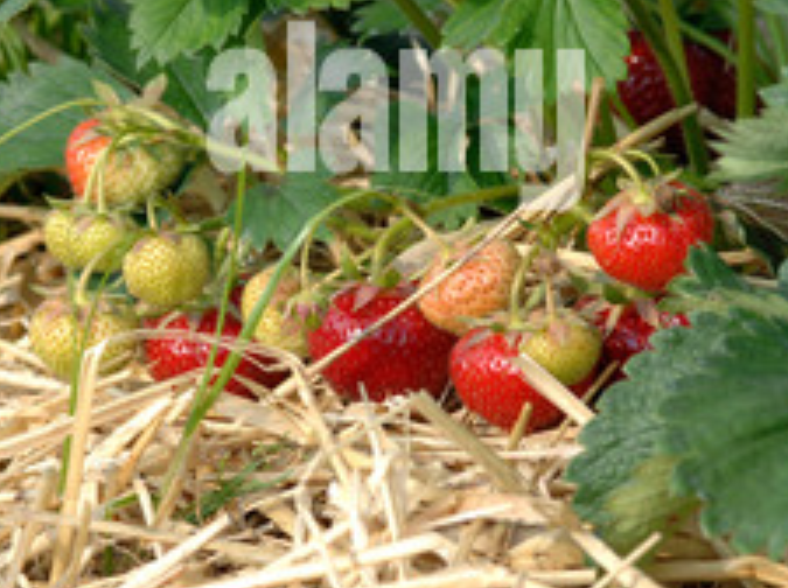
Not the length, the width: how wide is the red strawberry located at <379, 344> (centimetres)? 3.3 cm
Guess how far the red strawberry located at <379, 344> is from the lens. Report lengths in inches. 28.0 in
